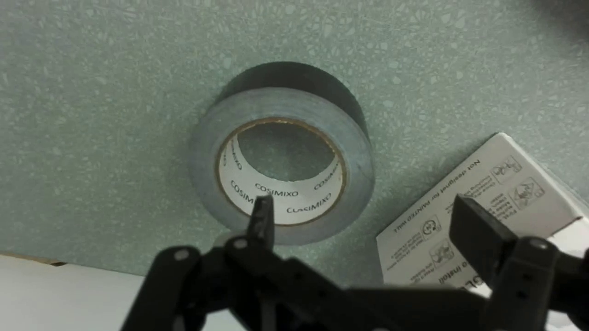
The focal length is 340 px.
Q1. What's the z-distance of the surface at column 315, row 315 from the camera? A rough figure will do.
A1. 0.08 meters.

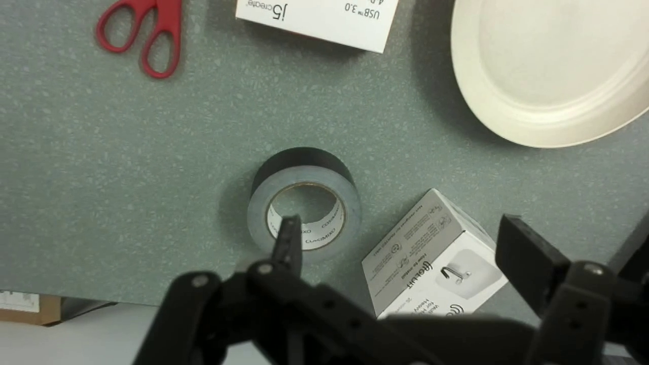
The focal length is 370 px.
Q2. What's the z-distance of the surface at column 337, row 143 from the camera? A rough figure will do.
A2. 0.40 meters.

